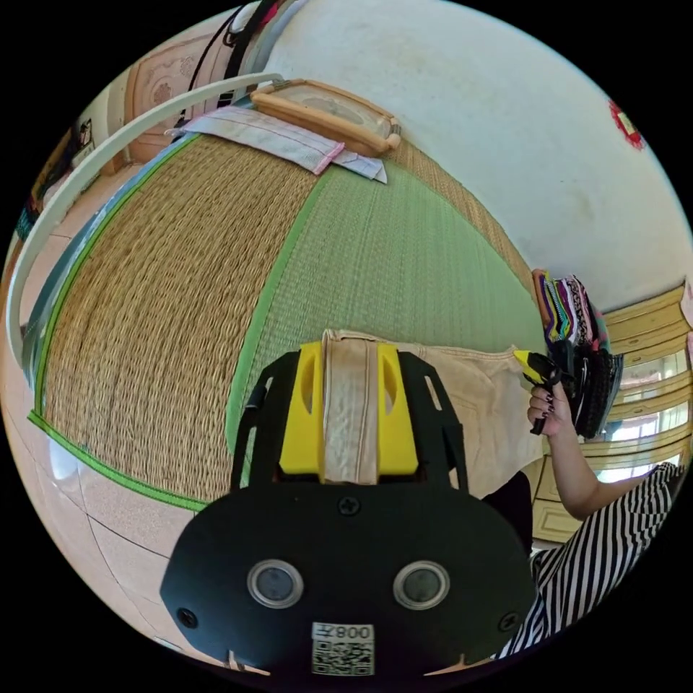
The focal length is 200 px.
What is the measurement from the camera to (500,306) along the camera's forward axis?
525 mm

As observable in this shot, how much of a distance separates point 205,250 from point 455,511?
30.8cm

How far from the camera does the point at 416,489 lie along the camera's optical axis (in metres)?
0.051

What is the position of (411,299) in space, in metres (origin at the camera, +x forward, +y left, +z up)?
(0.333, -0.104, 0.094)

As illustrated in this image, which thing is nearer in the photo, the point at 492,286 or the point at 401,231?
the point at 401,231

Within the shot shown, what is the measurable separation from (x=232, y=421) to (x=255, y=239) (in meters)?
0.223

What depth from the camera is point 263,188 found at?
24.0cm

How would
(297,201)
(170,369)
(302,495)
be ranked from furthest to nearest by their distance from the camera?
(297,201) > (170,369) > (302,495)

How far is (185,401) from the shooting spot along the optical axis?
0.162 m

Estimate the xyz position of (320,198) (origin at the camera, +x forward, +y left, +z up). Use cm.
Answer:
(28.5, 5.1, 26.2)

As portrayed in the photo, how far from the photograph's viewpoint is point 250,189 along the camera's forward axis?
9.06 inches

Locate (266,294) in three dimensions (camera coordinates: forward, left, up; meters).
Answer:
(0.222, 0.098, 0.070)

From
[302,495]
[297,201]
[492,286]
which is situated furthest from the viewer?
[492,286]

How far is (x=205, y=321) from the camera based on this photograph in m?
0.186

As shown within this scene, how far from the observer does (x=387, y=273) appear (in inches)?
12.54

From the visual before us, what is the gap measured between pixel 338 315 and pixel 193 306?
0.177 metres

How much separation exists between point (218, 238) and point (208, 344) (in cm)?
13.8

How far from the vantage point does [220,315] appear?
195 mm

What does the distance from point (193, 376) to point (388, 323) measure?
260mm

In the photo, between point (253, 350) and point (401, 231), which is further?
point (401, 231)

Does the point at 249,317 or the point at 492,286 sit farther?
the point at 492,286

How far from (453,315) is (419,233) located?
0.634ft

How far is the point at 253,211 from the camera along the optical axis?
22.8cm
